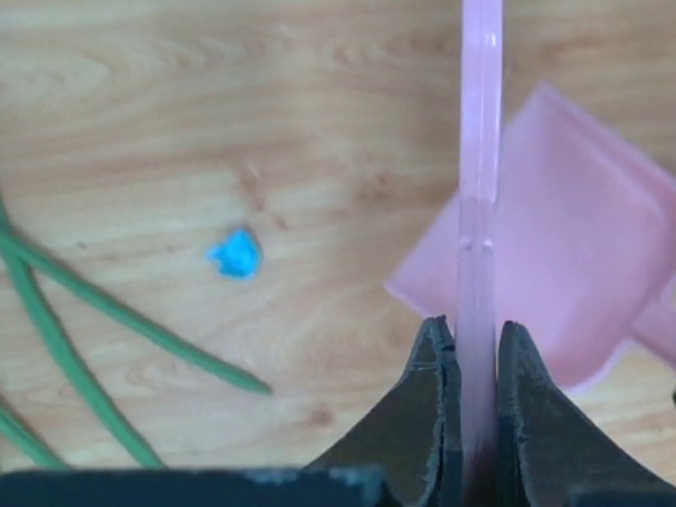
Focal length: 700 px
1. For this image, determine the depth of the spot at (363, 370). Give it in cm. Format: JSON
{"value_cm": 51.8}
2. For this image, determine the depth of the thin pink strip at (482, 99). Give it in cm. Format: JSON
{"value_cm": 16.2}
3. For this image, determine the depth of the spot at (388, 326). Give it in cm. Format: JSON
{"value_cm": 51.9}
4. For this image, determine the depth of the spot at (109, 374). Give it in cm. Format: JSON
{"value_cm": 51.8}
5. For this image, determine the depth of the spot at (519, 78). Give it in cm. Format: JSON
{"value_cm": 51.6}
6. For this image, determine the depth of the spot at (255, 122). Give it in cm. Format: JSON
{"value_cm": 51.7}
